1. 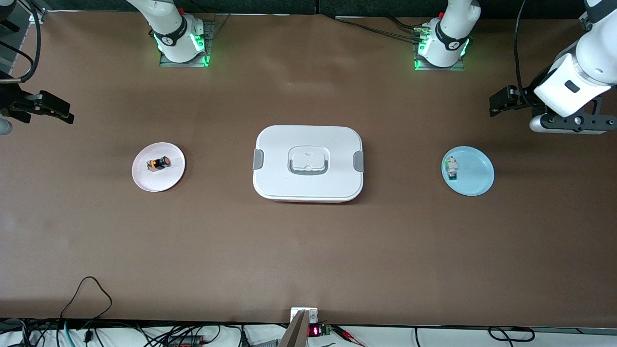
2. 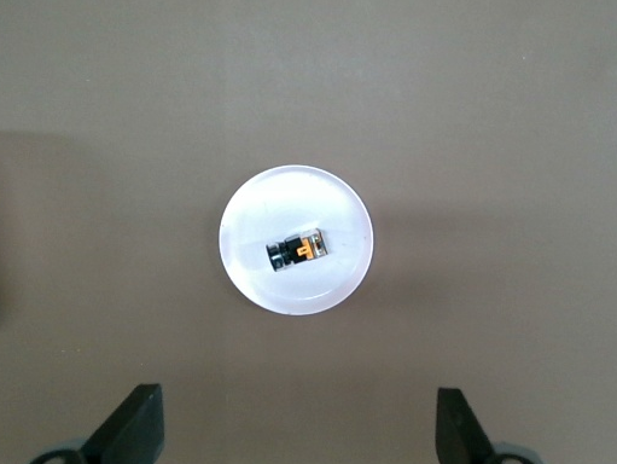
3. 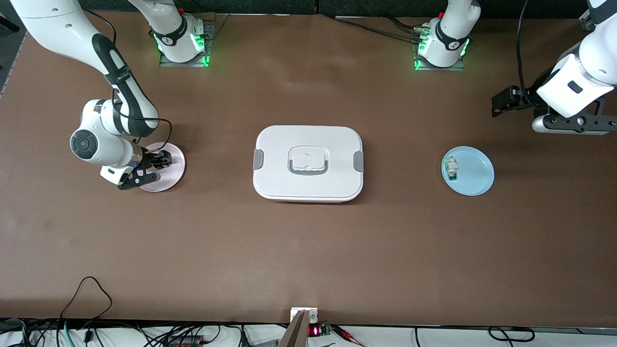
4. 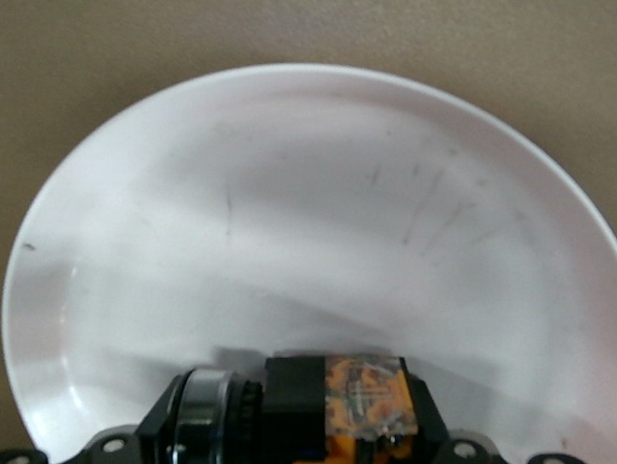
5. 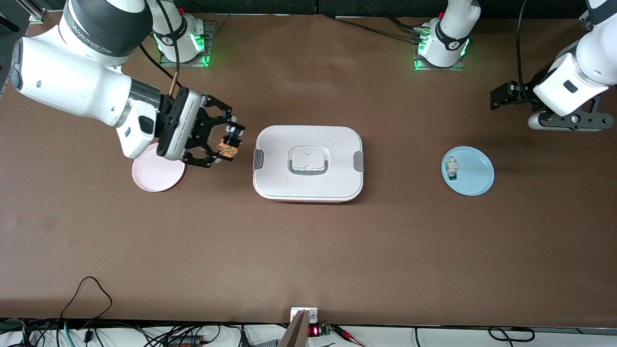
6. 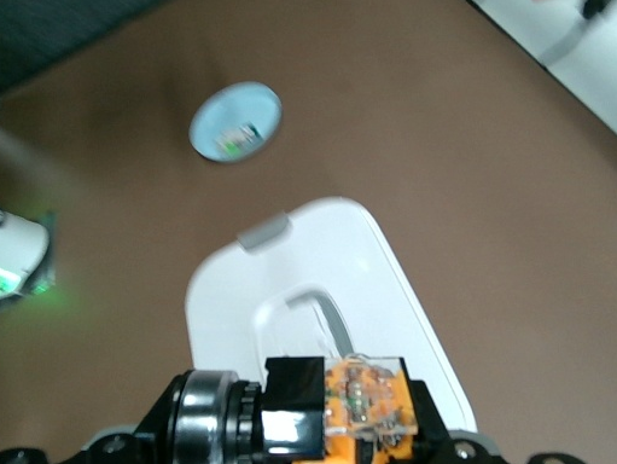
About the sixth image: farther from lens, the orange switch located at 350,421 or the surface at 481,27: surface at 481,27
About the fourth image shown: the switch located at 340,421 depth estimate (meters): 0.121
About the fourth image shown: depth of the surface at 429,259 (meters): 0.132
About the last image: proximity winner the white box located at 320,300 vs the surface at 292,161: white box located at 320,300
